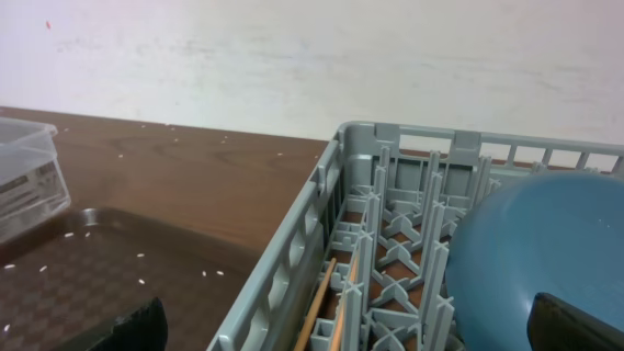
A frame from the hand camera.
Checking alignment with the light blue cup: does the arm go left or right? Right
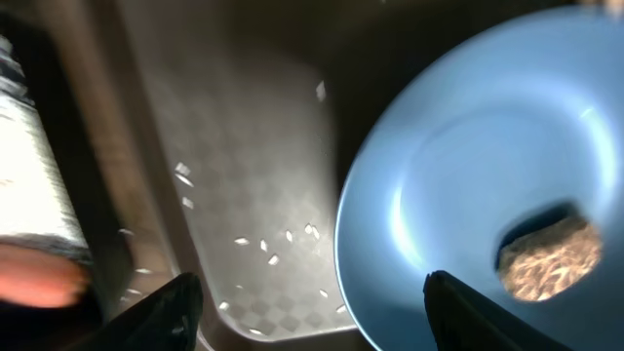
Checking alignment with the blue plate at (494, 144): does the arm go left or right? Right
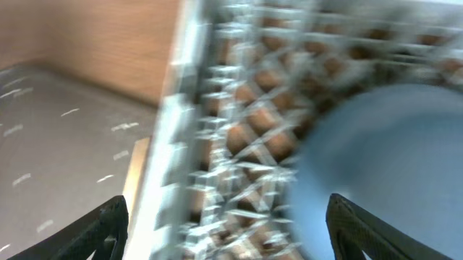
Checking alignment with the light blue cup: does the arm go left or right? Right
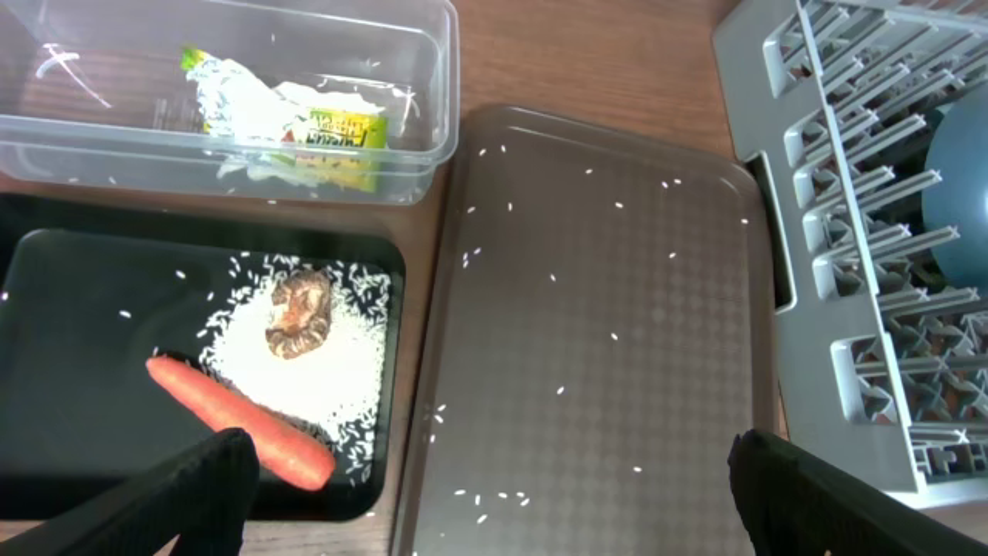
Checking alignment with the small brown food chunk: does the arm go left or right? Left
